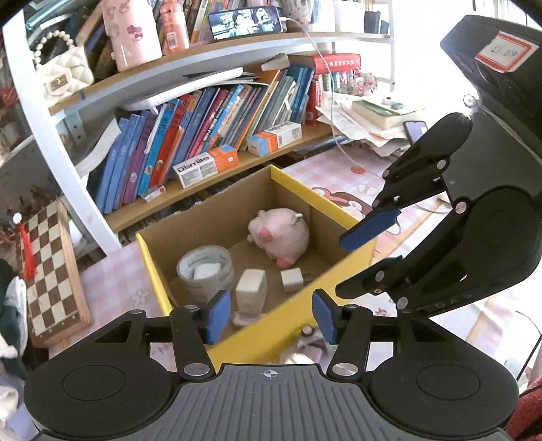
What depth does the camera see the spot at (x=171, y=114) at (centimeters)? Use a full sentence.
Seen from the camera, the spot at (x=171, y=114) lies at a depth of 47.5 centimeters.
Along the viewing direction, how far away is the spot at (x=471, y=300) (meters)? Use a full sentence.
The spot at (x=471, y=300) lies at roughly 0.081 meters from the camera.
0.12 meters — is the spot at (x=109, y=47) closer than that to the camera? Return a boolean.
false
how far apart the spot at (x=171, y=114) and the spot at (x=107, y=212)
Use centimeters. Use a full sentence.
A straight line from the spot at (x=171, y=114) to the spot at (x=107, y=212) would be 26.8 centimeters long.
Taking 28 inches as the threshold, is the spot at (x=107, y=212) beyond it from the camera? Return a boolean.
false
